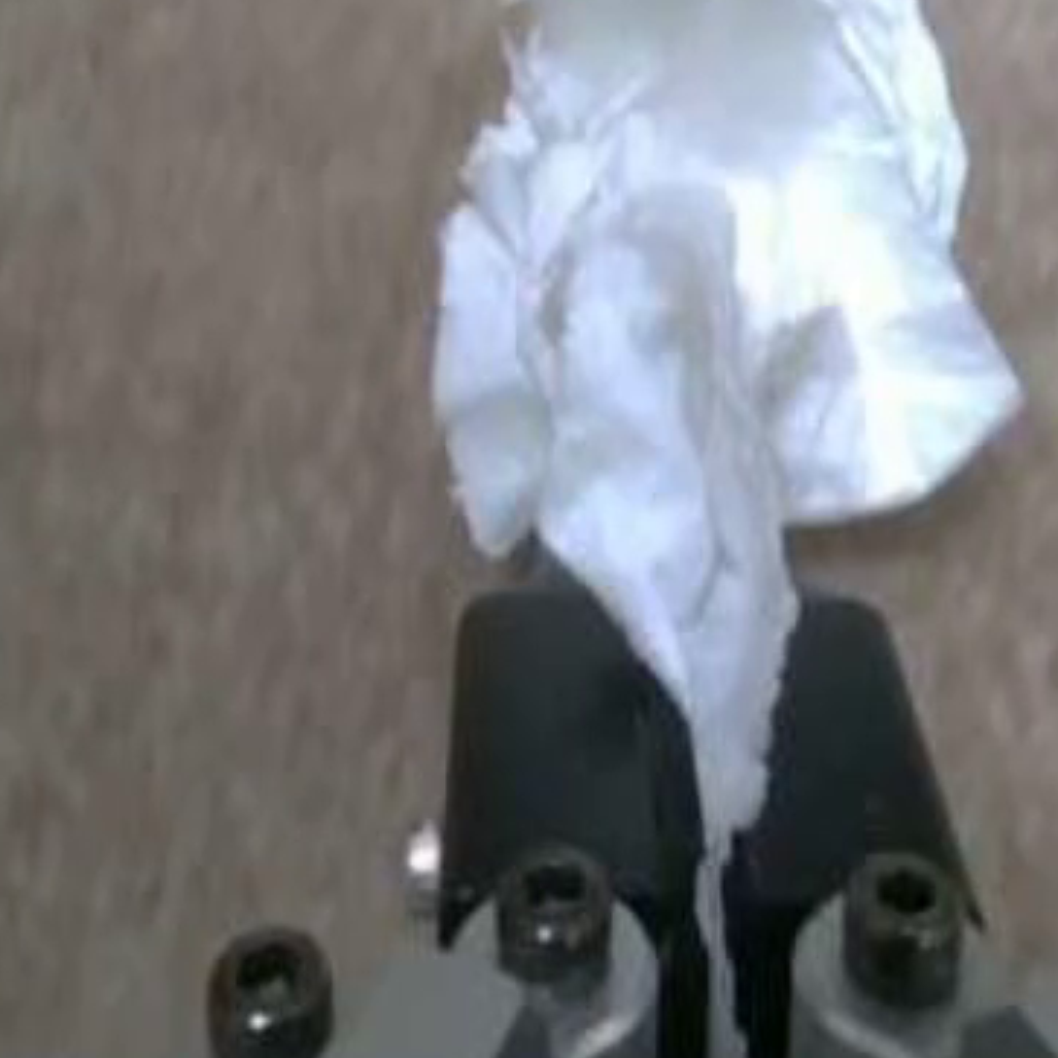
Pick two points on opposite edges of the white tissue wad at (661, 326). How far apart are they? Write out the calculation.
True size ~ 5.0 cm
Edges: (435, 377), (950, 262)
Size in pixels = sqrt((950 - 435)**2 + (377 - 262)**2) = 528 px
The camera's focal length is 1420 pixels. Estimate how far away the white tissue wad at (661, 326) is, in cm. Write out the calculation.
Depth = focal length * true size / size in pixels = 1420 * 5.0 / 528 = 13.4 cm
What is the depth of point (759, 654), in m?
0.115
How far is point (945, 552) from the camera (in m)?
0.135
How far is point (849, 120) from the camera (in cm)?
13.4
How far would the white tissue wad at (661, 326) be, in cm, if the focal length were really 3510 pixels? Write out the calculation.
Depth = focal length * true size / size in pixels = 3510 * 5.0 / 528 = 33.2 cm
